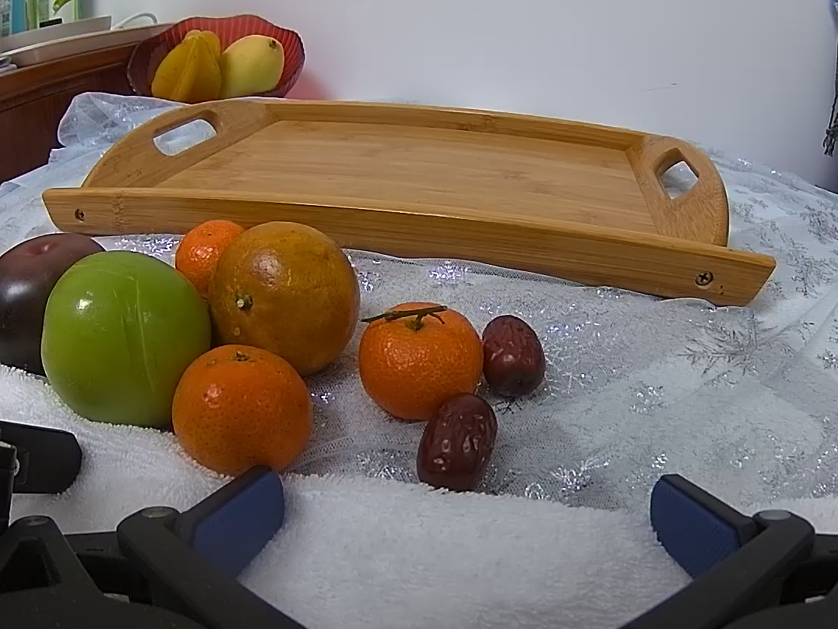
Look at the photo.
Q1. Moving a pointer rightward across the image, is the large orange seen at (283, 291) reached after the green apple? Return JSON.
A1. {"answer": "yes"}

Q2. Which of the dark purple fruit seen at (452, 457) or the large orange seen at (283, 291) would a wiper moving downward from the image's top border reach sooner? Return JSON.
A2. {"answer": "the large orange"}

Q3. Seen through the front of a slide of this image, which side holds the green apple, right or left? Return JSON.
A3. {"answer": "left"}

Q4. Would you be wrong to say the large orange seen at (283, 291) is in neither the centre nor the right of the picture? Return JSON.
A4. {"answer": "no"}

